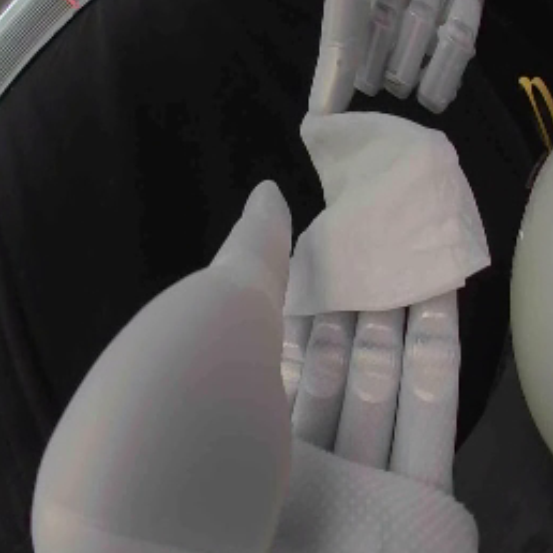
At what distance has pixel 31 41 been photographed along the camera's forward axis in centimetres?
79.3

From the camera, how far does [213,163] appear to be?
0.673 meters

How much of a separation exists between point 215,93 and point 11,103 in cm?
89.9

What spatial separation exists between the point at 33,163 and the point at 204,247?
26.06 inches

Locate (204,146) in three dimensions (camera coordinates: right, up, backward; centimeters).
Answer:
(-17.1, 25.9, -68.4)

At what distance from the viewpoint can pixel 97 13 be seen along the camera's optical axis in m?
0.853

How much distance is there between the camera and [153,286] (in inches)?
23.85

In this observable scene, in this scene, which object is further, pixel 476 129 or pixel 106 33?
pixel 106 33

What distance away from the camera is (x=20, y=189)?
2.242ft

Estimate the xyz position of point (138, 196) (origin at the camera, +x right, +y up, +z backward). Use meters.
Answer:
(-0.335, 0.163, -0.658)

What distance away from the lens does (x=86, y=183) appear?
2.202ft

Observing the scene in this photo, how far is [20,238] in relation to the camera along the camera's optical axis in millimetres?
646

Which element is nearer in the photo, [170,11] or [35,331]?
[35,331]

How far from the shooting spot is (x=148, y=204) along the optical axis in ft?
2.139

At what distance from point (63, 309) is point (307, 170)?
0.658 meters

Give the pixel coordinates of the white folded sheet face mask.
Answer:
(384, 217)

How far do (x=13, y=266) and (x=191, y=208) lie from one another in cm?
57.3

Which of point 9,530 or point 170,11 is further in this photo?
point 170,11
